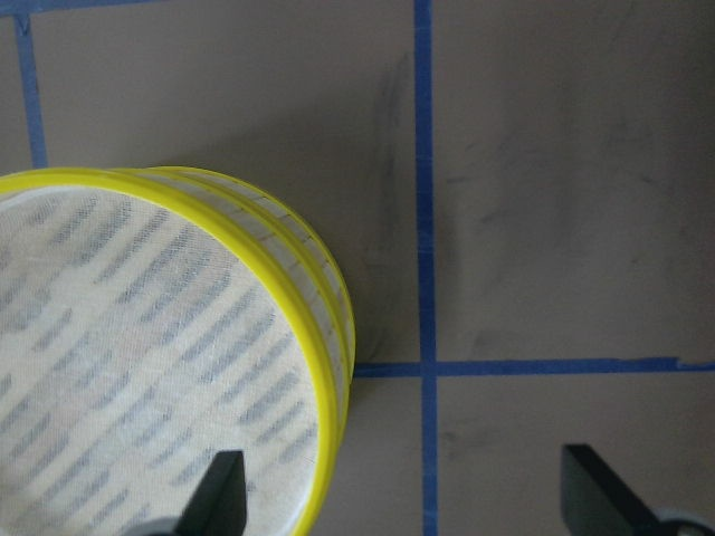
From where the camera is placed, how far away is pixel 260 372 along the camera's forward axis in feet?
0.81

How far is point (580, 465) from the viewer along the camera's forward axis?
13.2 centimetres

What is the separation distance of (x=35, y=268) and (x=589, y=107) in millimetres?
306

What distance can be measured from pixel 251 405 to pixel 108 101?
0.21m

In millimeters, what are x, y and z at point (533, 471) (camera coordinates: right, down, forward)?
(111, 137, 339)

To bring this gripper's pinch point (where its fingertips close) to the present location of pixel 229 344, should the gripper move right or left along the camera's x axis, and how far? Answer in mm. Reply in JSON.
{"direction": "left", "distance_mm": 75}

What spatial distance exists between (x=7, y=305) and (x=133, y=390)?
2.89 inches

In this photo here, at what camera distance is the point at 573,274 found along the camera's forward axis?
0.32m

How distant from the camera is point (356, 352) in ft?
1.09

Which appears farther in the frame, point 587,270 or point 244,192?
point 587,270

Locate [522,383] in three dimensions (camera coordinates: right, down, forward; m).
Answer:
(0.101, 0.076, 0.329)

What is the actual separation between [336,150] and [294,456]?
17.4 centimetres

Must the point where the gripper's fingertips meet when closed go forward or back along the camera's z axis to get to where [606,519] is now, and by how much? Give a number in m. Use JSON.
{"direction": "back", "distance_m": 0.042}

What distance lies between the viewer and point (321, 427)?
0.21 meters

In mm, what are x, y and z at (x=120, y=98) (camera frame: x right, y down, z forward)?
(-149, -102, 315)

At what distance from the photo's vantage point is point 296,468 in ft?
0.83

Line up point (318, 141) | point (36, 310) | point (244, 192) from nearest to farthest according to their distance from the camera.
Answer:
point (36, 310), point (244, 192), point (318, 141)

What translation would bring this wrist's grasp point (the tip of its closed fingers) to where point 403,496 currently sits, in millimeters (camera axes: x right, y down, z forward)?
(16, 97, 189)

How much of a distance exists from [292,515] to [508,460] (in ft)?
0.52

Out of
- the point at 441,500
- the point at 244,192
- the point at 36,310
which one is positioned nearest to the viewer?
the point at 36,310

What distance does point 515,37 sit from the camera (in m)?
0.29

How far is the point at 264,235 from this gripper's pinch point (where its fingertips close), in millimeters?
112

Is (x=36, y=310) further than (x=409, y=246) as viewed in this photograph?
No

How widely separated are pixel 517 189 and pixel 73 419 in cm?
27.2

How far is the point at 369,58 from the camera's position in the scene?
0.988 feet

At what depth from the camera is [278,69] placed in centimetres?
30.6

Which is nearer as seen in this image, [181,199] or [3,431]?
[181,199]
